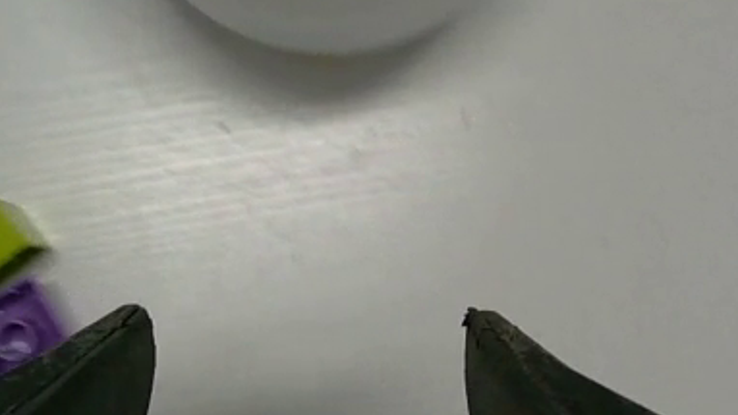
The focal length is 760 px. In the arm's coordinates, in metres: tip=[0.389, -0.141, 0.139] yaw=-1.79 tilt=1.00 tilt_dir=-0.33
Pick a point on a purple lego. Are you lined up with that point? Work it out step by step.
Purple lego: at (10, 329)
Where the gripper would land if it went straight down: (262, 322)
Error right in the picture ≈ -0.083 m
Error up in the picture ≈ -0.002 m
Picture right, in the arm's axes = (cos(yaw), sin(yaw)) = (cos(-1.79), sin(-1.79)) = (-0.217, -0.976)
Picture up, in the arm's axes = (-sin(yaw), cos(yaw)) = (0.976, -0.217)
Move = error right × picture right + error up × picture up = -0.083 × (-0.217, -0.976) + (-0.002) × (0.976, -0.217) = (0.016, 0.081) m
Target = tip + move = (0.389, -0.141) + (0.016, 0.081) = (0.405, -0.060) m
Length of the move = √(0.016² + 0.081²) = 0.083 m
Lined up (within 0.02 m)? 0.083 ≥ 0.02, so no
